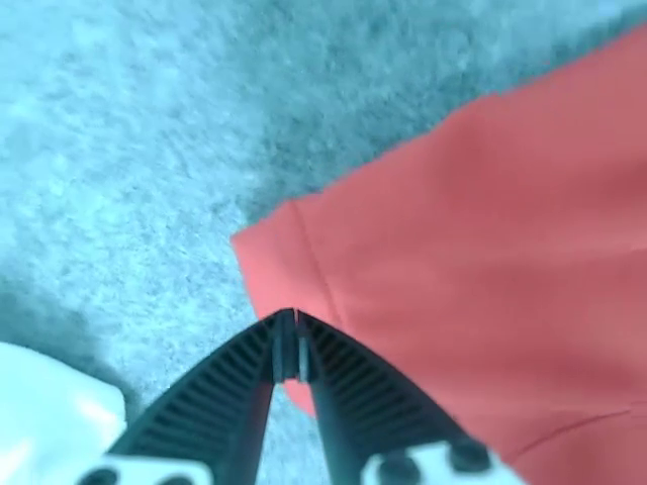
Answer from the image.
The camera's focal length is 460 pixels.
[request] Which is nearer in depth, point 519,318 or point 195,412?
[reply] Point 195,412
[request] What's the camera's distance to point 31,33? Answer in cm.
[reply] 14.7 centimeters
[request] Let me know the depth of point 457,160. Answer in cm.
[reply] 14.6 centimeters
